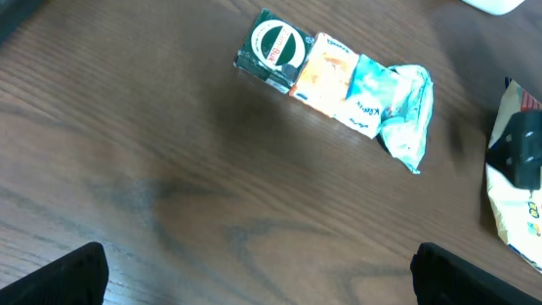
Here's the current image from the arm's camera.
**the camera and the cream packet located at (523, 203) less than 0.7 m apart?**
Yes

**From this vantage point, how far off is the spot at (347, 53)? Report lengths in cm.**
Depth: 32.5 cm.

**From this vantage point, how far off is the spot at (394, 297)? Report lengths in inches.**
Around 12.2 in.

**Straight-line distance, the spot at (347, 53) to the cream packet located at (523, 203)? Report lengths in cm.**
Close to 25.0 cm.

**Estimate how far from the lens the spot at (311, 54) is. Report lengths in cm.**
Close to 31.5 cm.

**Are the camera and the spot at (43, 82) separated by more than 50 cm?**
No

